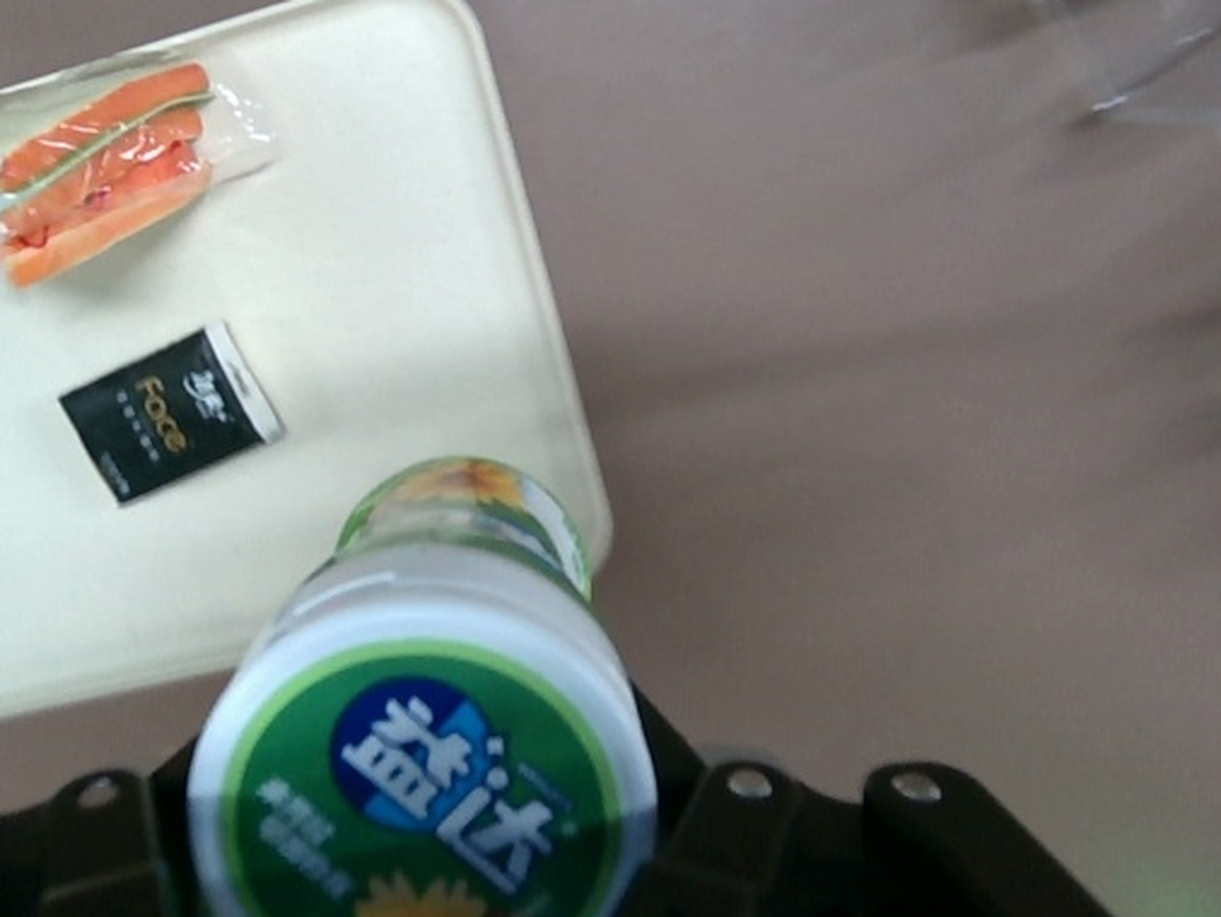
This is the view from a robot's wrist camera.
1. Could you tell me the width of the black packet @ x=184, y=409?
That'd be about 5.0 centimetres.
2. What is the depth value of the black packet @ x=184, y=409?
Somewhere near 37.6 centimetres.
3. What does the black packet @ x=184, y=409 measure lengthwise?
Estimated 7.3 centimetres.
